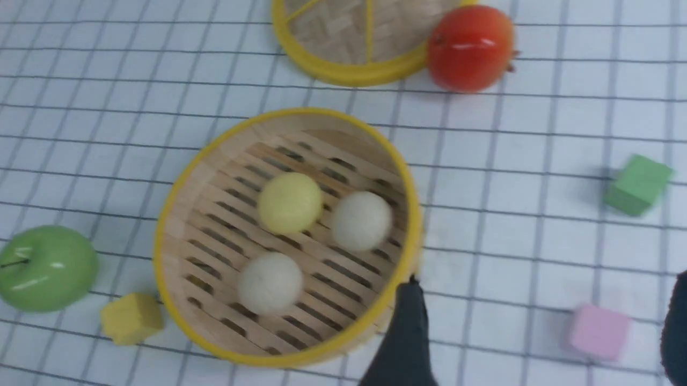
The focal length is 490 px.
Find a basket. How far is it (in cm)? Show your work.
Position in the image: (315, 142)
Opposite edges: (154, 265), (420, 212)
Size in the image = sqrt((420 - 154)^2 + (265 - 212)^2) = 271 px
Physical size ≈ 22.7 cm
Distance from the camera = focal length * physical size / size in the image = 490 * 22.7 / 271 = 41.0 cm
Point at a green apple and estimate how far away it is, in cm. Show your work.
Position in the image: (49, 256)
Opposite edges: (49, 225), (49, 311)
Size in the image = 311 - 225 = 86 px
Physical size ≈ 8.0 cm
Distance from the camera = focal length * physical size / size in the image = 490 * 8.0 / 86 = 45.6 cm
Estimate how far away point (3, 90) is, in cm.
63.2
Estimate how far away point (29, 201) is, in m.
0.556
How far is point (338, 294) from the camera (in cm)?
40.2
